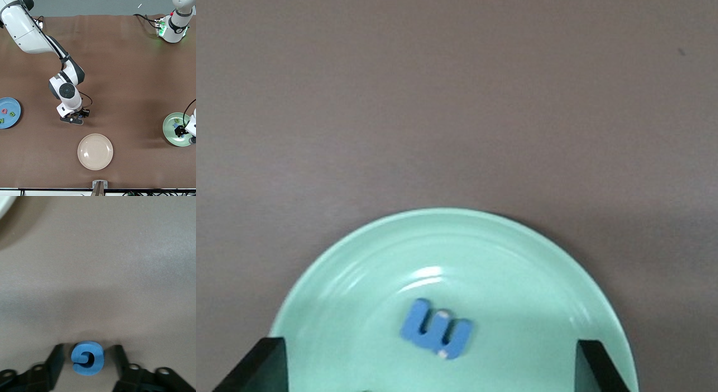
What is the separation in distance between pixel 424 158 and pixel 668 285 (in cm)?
15.8

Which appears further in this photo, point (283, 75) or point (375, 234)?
point (283, 75)

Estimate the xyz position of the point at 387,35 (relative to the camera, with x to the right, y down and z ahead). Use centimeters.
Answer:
(-4.3, -9.9, 30.1)

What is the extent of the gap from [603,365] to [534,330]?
14.8cm

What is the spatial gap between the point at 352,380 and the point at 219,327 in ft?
0.29

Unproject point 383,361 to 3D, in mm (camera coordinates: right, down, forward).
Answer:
(-42, 95, 285)

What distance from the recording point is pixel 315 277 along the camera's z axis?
270 millimetres

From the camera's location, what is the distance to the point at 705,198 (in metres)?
0.28

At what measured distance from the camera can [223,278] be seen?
0.993 ft

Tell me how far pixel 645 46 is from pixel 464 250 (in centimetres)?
16.0

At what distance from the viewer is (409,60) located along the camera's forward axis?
299 mm

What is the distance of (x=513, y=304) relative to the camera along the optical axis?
0.28 m

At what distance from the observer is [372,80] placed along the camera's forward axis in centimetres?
30.1

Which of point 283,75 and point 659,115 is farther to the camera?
point 283,75

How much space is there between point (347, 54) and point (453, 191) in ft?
0.36

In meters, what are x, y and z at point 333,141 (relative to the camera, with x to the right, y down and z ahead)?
(-0.076, -0.033, 0.301)

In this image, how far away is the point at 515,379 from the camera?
0.908 ft

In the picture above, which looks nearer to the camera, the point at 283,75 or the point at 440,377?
the point at 440,377

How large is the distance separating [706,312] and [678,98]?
123mm

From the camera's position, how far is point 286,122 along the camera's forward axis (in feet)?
1.00

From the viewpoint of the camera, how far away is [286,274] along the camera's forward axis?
0.981ft
